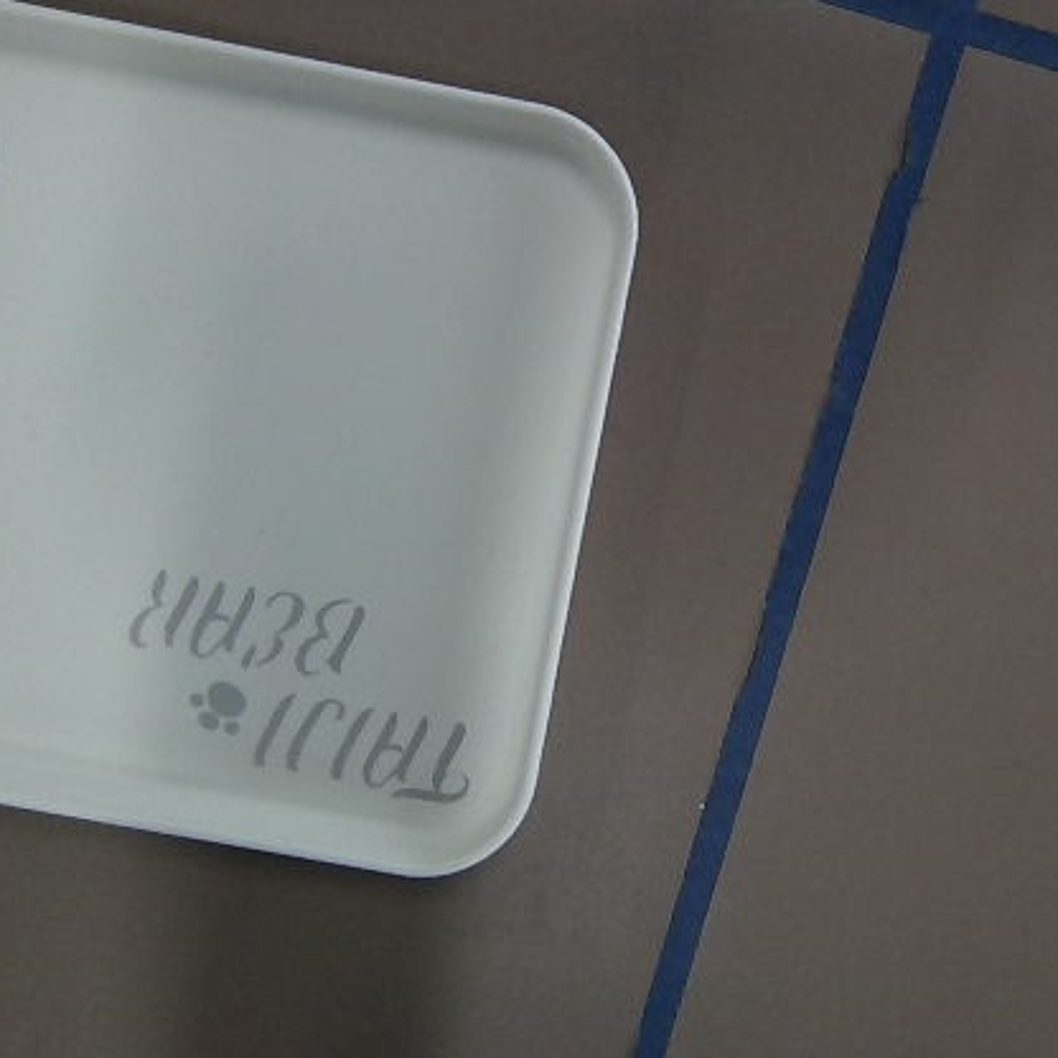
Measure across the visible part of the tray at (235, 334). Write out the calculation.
Physical span ~ 22.6 cm
Edges: (114, 823), (254, 52)
Span in pixels = sqrt((254 - 114)**2 + (823 - 52)**2) = 784 px
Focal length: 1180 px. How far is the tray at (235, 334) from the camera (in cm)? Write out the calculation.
Depth = focal length * physical span / span in pixels = 1180 * 22.6 / 784 = 34.0 cm
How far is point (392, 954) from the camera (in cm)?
35.5
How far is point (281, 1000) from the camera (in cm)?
35.5
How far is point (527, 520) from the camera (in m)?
0.34
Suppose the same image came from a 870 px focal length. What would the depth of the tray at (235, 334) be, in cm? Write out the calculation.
Depth = focal length * physical span / span in pixels = 870 * 22.6 / 784 = 25.1 cm
